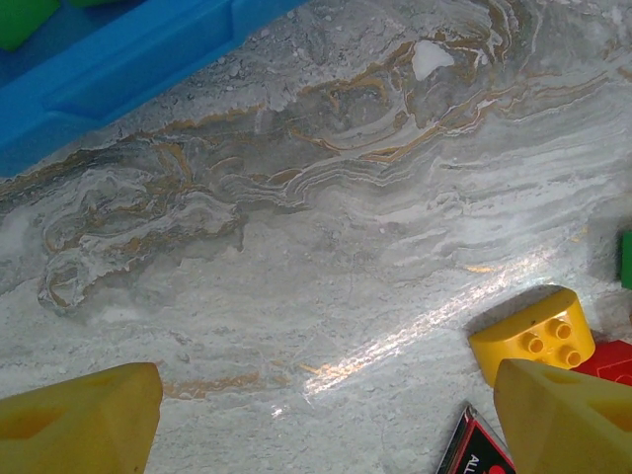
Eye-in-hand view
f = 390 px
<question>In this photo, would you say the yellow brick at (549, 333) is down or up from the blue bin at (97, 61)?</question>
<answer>down</answer>
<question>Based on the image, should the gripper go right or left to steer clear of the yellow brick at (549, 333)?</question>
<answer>left</answer>
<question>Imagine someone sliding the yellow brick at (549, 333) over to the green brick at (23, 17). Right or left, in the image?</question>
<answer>left</answer>
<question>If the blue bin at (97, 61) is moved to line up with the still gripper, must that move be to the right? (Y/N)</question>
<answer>Y</answer>
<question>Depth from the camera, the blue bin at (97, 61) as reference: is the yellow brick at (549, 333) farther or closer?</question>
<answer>farther</answer>
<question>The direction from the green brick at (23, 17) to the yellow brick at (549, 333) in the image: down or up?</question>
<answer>down</answer>
